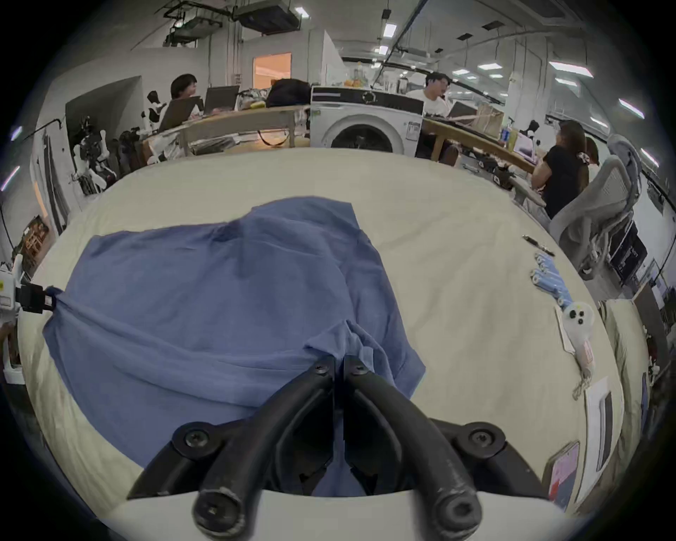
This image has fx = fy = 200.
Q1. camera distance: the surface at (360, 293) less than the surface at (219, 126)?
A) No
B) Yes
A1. B) Yes

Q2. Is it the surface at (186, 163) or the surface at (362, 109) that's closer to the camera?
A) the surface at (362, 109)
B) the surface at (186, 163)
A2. B) the surface at (186, 163)

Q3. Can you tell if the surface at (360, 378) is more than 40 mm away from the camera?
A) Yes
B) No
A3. A) Yes

